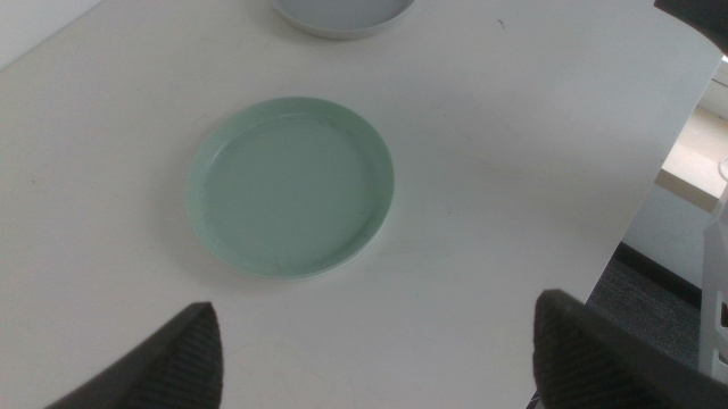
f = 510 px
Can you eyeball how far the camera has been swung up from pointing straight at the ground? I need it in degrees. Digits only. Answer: 31
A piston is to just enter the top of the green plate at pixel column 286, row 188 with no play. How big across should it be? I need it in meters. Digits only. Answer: 0.19
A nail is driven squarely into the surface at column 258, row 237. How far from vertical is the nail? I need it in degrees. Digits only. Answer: 4
